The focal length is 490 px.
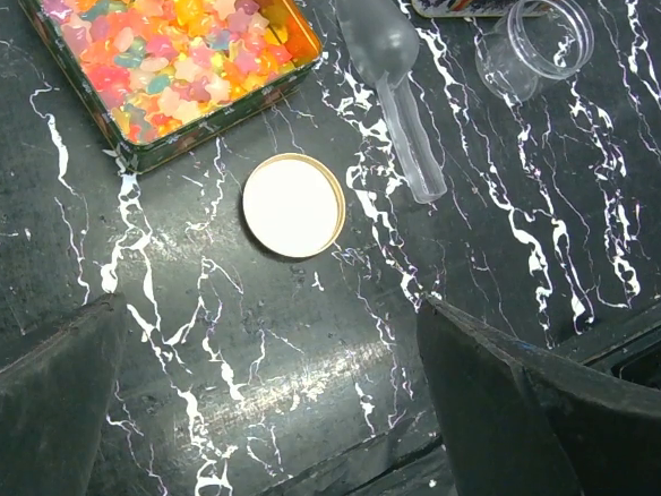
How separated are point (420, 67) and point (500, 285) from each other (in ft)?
0.718

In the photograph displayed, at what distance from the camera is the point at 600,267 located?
0.519 metres

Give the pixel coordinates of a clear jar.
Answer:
(537, 42)

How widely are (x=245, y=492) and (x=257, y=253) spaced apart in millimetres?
177

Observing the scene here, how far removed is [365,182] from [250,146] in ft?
0.342

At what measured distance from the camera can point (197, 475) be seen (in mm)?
339

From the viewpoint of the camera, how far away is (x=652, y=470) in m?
0.061

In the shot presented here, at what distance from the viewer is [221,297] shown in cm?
36.7

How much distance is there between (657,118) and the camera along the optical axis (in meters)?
0.591

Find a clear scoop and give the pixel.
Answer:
(386,68)

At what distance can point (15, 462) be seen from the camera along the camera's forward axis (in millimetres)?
82

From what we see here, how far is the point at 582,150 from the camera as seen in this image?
539 millimetres

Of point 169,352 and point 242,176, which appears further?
point 242,176

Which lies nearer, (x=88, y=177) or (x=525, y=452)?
(x=525, y=452)

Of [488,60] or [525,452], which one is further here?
[488,60]

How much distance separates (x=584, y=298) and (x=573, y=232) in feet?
0.214

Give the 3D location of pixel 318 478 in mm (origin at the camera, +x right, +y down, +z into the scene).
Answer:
(-10, 177, 375)

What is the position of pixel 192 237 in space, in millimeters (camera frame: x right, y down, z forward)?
(-106, -8, 366)

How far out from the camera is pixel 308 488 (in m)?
0.372
